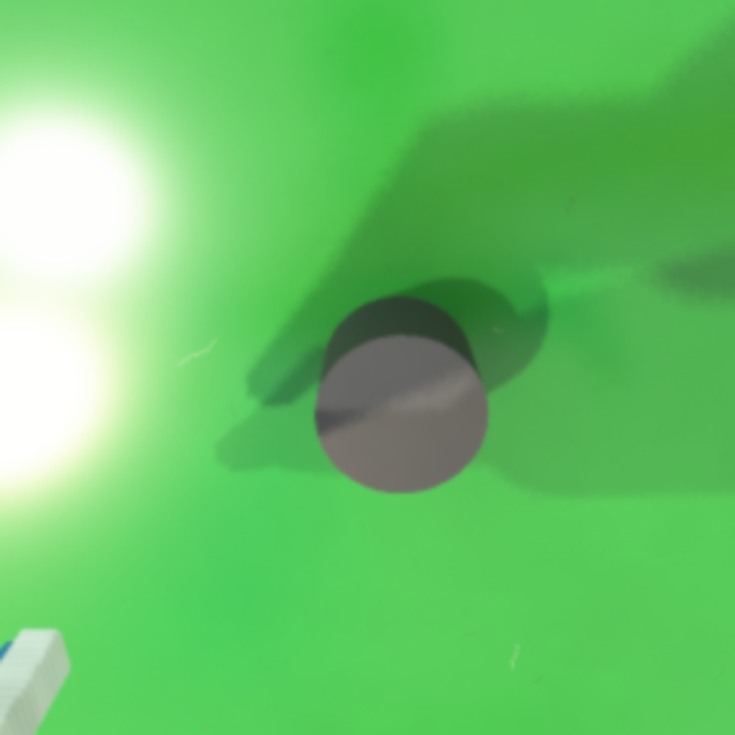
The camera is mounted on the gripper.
Q: The cap located at (x=401, y=398) vs the point at (x=458, y=699): is the first one farther from the camera? Reply YES or NO.
A: NO.
Q: In terms of depth, which comes first from the camera: the point at (x=663, y=699) or the point at (x=203, y=123)?
A: The point at (x=203, y=123).
Q: Does the camera see the point at (x=328, y=588) from a shorter distance than the point at (x=445, y=105)? Reply YES or NO.
A: NO.
Q: How far away from the viewer does the point at (x=533, y=76) sit?
A: 0.121 m.
Q: Find the distance between the point at (x=660, y=349) and the camera.
A: 0.136 m.
Q: what is distance between the cap located at (x=401, y=398) and the point at (x=203, y=123)
A: 0.053 m.
Q: Estimate the distance that separates the point at (x=663, y=699) and the point at (x=533, y=76).
A: 0.139 m.
Q: The point at (x=660, y=349) from the point at (x=445, y=105), distance?
A: 0.058 m.
